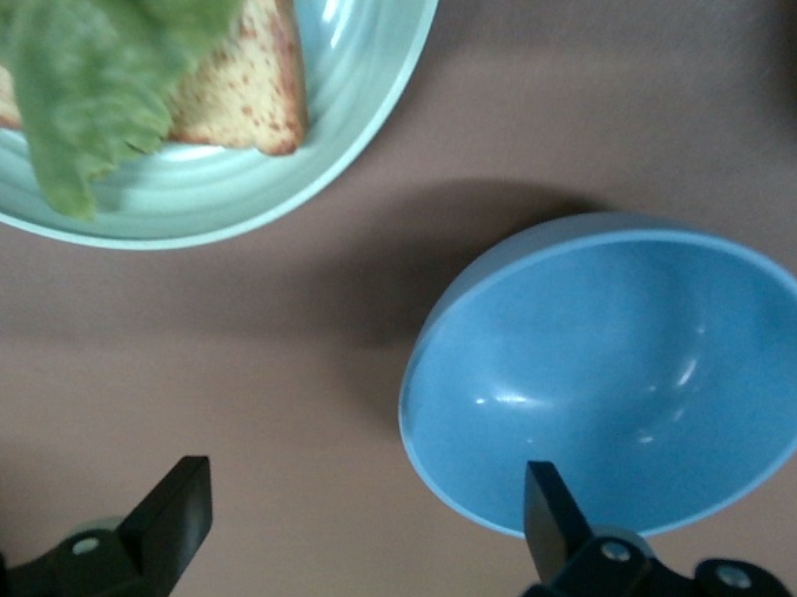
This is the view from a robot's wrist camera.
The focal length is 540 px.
> Relative to where the hand is now, is the blue bowl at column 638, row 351 left or right?
[a] right
[b] left
a
> What is the up/down distance the TCP must travel in the tool frame to align with the blue bowl?
[a] up by 31 mm
[b] down by 31 mm
a
> How far in front of the end effector tip, along its axis, is the blue bowl?
[a] 111 mm
[b] 209 mm
[c] 59 mm
[d] 32 mm
c
